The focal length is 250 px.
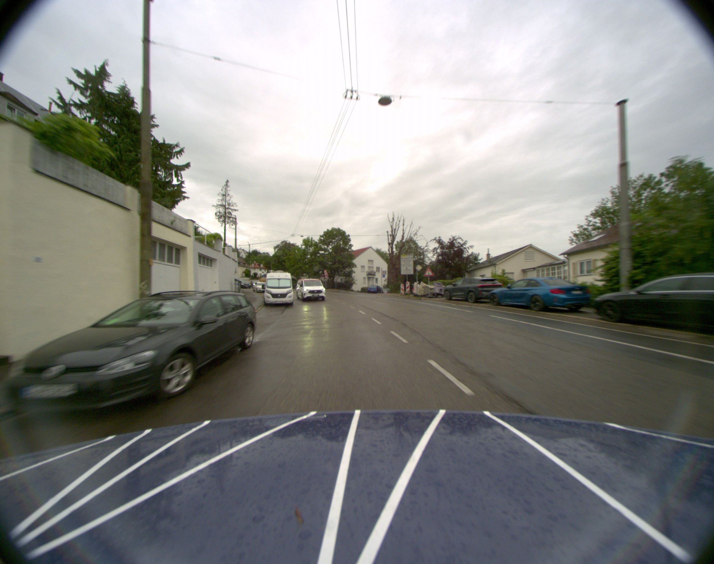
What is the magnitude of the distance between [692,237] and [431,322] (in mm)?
9337

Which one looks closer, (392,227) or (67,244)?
(67,244)

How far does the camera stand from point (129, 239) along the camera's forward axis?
7.77 meters

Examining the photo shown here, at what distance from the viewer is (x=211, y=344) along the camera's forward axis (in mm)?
4491

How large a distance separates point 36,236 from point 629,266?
1797cm

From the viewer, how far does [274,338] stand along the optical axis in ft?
26.2

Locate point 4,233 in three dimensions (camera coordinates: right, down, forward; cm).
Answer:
(-674, -98, 477)

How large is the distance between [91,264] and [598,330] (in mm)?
14337

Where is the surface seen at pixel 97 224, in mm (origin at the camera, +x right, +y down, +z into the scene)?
(-6994, -1626, 6730)

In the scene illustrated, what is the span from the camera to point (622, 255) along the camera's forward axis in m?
9.97

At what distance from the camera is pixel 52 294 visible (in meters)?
5.50

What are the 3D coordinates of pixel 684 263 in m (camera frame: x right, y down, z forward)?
(10.98, -0.70, 8.44)

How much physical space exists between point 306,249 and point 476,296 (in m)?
52.0

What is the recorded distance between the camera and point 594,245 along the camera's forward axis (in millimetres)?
23051

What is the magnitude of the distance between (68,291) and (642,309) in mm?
14387

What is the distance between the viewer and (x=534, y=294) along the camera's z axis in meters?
10.5

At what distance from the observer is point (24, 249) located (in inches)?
199

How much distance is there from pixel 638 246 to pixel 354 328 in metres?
12.3

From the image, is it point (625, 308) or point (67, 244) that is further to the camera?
point (625, 308)

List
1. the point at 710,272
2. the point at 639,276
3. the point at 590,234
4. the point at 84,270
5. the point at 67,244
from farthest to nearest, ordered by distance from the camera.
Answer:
1. the point at 590,234
2. the point at 639,276
3. the point at 710,272
4. the point at 84,270
5. the point at 67,244

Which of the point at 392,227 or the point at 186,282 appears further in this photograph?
the point at 392,227

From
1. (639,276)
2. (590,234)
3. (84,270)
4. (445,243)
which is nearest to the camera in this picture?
(84,270)

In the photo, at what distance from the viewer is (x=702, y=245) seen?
24.7ft
